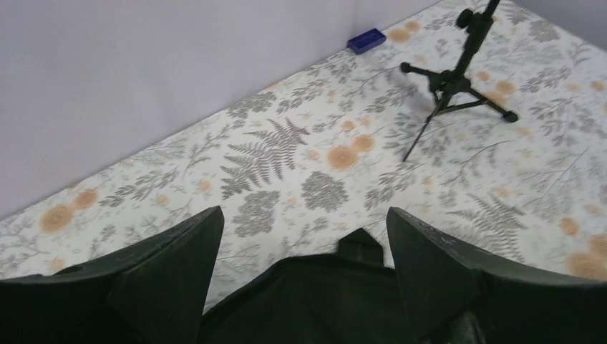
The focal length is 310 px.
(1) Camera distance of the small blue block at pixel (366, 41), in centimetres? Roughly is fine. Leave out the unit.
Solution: 54
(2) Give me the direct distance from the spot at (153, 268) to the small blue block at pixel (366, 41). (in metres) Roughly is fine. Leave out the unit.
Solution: 0.55
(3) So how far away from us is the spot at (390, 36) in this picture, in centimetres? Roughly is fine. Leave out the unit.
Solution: 56
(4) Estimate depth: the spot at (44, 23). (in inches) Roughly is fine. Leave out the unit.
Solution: 11
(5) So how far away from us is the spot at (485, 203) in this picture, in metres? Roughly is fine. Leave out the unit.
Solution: 0.39
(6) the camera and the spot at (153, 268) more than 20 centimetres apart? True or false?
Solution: False.
